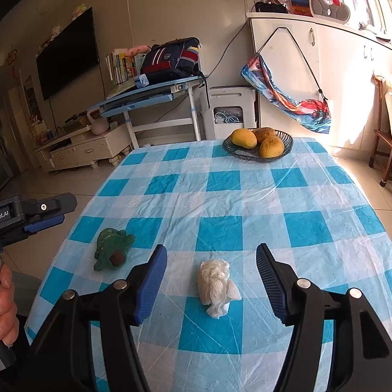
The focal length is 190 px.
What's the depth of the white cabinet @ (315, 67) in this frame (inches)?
28.7 in.
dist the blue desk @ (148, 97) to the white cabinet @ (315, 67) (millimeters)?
1042 mm.
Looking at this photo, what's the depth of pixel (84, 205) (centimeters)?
114.7 cm.
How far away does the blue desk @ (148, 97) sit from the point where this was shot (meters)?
1.012 m.
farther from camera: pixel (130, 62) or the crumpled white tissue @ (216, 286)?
Pixel (130, 62).
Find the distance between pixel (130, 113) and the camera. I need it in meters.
1.522 m.
